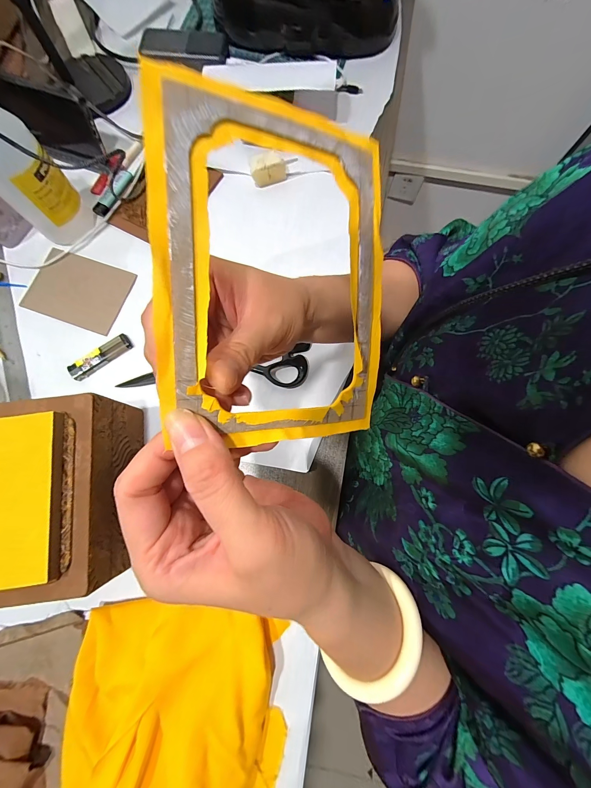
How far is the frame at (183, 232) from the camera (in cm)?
13.5
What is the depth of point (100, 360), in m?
0.38
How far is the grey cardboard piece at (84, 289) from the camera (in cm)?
40.7
